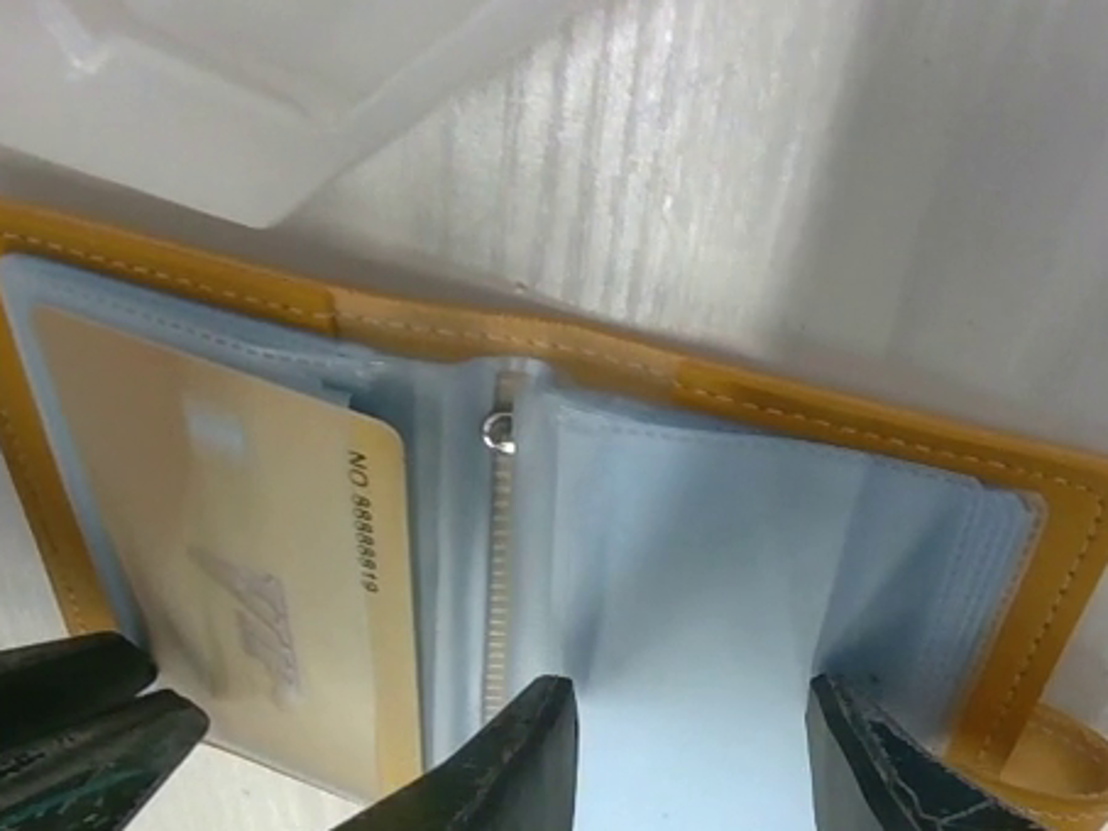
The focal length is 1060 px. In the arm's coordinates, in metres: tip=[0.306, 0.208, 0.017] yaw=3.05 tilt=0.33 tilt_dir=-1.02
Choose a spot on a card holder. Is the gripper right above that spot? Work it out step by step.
Card holder: pixel (710, 534)
Spot straight below the gripper: (700, 663)
Error right in the image: about 0.002 m
Error up in the image: about 0.023 m
Image right, in the arm's axes = (cos(yaw), sin(yaw)) = (cos(3.05), sin(3.05)) = (-0.996, 0.091)
Image up, in the arm's axes = (-sin(yaw), cos(yaw)) = (-0.091, -0.996)
Move = error right * image right + error up * image up = 0.002 * (-0.996, 0.091) + 0.023 * (-0.091, -0.996) = (-0.004, -0.023) m
Target = tip + move = (0.306, 0.208) + (-0.004, -0.023) = (0.302, 0.185) m
Distance to move = sqrt((-0.004)^2 + (-0.023)^2) = 0.023 m
Lined up (within 0.02 m)? 0.023 >= 0.02, so no
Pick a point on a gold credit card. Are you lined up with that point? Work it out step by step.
Gold credit card: pixel (250, 499)
Spot straight below the gripper: (700, 663)
Error right in the image: about -0.062 m
Error up in the image: about 0.024 m
Image right, in the arm's axes = (cos(yaw), sin(yaw)) = (cos(3.05), sin(3.05)) = (-0.996, 0.091)
Image up, in the arm's axes = (-sin(yaw), cos(yaw)) = (-0.091, -0.996)
Move = error right * image right + error up * image up = -0.062 * (-0.996, 0.091) + 0.024 * (-0.091, -0.996) = (0.060, -0.030) m
Target = tip + move = (0.306, 0.208) + (0.060, -0.030) = (0.366, 0.178) m
Distance to move = sqrt(0.060^2 + (-0.030)^2) = 0.067 m
Lined up (within 0.02 m)? 0.067 >= 0.02, so no
